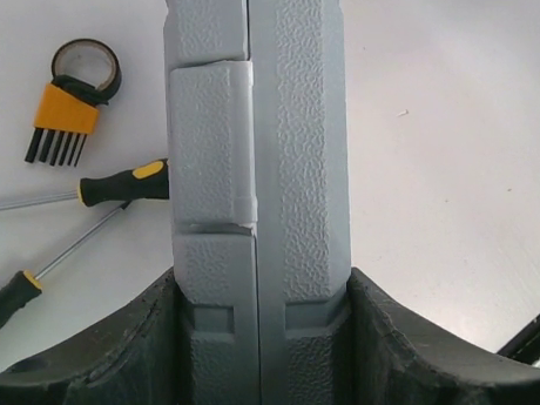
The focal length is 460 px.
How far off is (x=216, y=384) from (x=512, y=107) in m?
0.349

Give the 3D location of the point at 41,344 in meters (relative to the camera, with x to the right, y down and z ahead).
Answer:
(-0.133, 0.083, 0.262)

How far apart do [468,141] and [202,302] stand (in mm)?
299

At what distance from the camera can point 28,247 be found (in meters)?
0.274

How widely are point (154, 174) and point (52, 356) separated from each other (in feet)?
0.675

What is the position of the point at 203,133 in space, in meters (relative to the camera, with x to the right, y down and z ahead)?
(-0.017, -0.017, 0.115)

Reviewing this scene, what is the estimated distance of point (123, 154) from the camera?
30.0 cm

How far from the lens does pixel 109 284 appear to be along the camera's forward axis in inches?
10.91

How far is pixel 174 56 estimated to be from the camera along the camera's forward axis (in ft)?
0.387

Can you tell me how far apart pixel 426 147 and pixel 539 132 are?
102 millimetres

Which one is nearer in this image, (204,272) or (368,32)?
(204,272)

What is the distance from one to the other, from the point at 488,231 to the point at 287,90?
0.274 metres

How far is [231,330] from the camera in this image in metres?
0.114

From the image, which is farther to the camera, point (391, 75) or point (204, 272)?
point (391, 75)

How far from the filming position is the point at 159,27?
327 millimetres

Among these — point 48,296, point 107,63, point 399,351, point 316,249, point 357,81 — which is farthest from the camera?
point 357,81

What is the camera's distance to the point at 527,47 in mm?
384

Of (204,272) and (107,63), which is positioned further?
(107,63)

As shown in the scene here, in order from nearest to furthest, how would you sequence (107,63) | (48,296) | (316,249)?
(316,249) → (48,296) → (107,63)

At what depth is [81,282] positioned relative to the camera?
10.81 inches

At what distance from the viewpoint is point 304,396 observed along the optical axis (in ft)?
0.368

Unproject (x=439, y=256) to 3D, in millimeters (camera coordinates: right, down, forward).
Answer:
(120, 38, 321)

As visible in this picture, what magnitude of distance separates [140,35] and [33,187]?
127 mm
